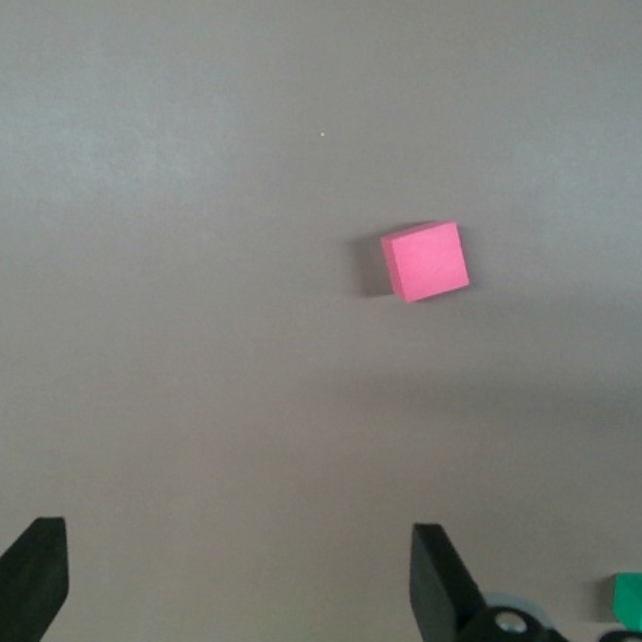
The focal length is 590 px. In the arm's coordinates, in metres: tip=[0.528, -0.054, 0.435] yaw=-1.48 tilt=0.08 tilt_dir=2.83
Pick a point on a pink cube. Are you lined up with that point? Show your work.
Pink cube: at (425, 253)
Where the gripper would land: (280, 324)
Gap right in the picture ≈ 0.132 m
Gap up in the picture ≈ 0.072 m
Picture right, in the arm's axes = (cos(yaw), sin(yaw)) = (cos(-1.48), sin(-1.48)) = (0.091, -0.996)
Picture up, in the arm's axes = (-sin(yaw), cos(yaw)) = (0.996, 0.091)
Move = gap right × picture right + gap up × picture up = 0.132 × (0.091, -0.996) + 0.072 × (0.996, 0.091) = (0.084, -0.125) m
New position = tip + move = (0.528, -0.054) + (0.084, -0.125) = (0.612, -0.179) m
Length of the move = √(0.084² + (-0.125)²) = 0.151 m
Lined up (within 0.02 m)? 0.151 ≥ 0.02, so no
